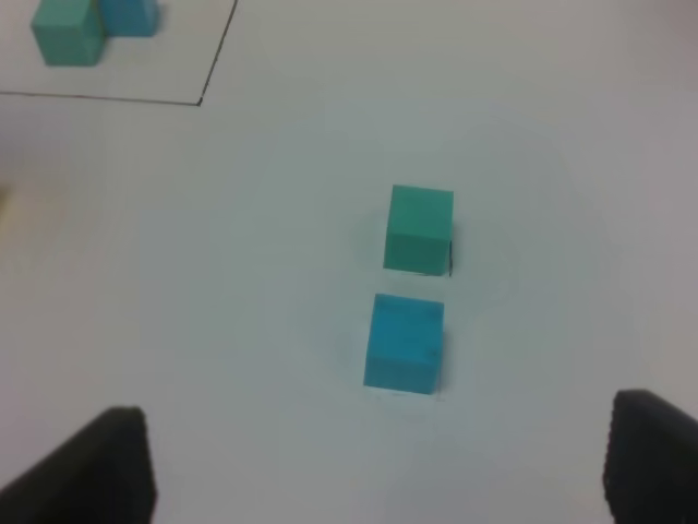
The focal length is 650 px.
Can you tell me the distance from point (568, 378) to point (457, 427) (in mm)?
74

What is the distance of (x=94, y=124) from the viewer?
505 millimetres

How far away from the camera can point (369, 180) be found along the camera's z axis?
18.68 inches

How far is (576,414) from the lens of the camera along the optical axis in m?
0.369

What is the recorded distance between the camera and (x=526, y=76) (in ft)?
1.800

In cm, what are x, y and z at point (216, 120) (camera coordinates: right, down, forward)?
(-10.0, -11.2, 50.8)

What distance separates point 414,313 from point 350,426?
72mm

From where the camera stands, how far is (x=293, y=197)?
0.463 m

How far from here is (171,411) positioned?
0.366 metres

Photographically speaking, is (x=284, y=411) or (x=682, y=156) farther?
(x=682, y=156)

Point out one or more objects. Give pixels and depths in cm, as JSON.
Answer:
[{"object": "blue cube", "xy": [404, 342], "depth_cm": 36.2}, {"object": "template", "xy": [69, 31], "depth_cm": 50.2}, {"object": "teal-green cube", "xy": [420, 228], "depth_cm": 39.9}]

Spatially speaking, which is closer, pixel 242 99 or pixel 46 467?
pixel 46 467

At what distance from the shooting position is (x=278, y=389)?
1.230 ft

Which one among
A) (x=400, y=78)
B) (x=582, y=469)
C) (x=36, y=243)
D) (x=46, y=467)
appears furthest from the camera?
(x=400, y=78)

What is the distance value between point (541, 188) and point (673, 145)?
0.117m

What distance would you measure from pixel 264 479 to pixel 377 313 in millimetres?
107

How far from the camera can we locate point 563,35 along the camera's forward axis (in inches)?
23.05

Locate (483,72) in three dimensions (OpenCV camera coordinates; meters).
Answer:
(0.114, -0.161, 0.551)
